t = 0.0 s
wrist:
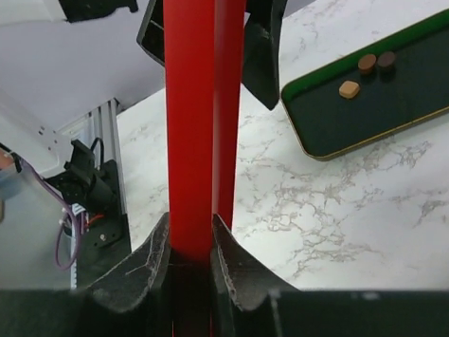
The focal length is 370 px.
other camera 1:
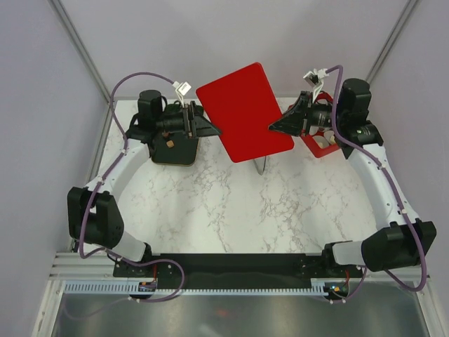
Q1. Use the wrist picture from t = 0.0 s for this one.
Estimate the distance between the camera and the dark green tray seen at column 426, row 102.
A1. I'd estimate 556 millimeters.

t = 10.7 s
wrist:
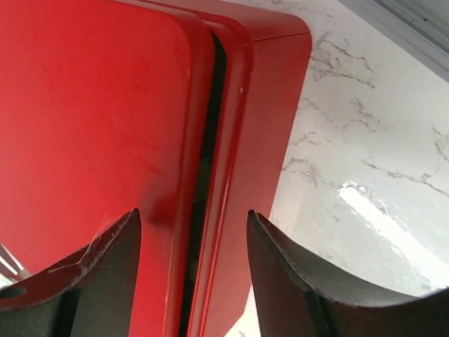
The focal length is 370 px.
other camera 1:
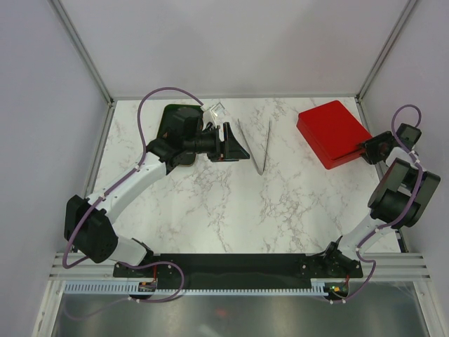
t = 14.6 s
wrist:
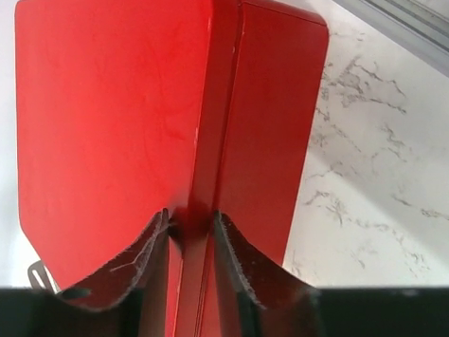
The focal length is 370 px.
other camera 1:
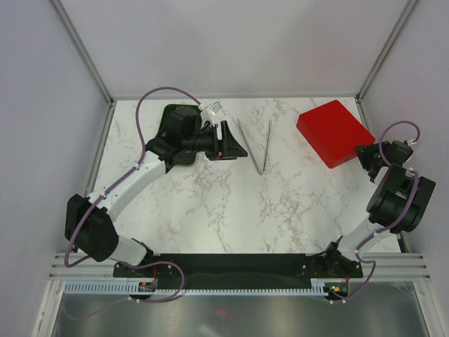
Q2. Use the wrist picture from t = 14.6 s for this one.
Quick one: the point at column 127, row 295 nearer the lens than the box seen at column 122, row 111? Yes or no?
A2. Yes

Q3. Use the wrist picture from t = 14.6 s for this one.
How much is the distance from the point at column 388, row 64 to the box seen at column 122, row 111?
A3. I get 112 millimeters.

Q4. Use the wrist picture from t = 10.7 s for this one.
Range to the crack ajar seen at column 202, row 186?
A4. It's roughly 133 millimeters from the lens.

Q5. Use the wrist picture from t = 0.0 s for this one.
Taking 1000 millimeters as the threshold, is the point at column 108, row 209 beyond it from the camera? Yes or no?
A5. No

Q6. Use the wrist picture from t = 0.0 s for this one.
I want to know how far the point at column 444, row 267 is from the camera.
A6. Around 434 millimeters.

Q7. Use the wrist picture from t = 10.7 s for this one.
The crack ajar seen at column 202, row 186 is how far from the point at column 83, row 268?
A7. 55 millimeters

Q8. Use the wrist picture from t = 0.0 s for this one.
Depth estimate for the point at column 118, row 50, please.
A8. Looks like 826 millimeters.

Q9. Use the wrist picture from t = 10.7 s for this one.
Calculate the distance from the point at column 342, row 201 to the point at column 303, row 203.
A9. 21 millimeters or so.

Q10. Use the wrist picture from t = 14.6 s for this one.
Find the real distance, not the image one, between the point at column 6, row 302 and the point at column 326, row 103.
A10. Approximately 159 millimeters.

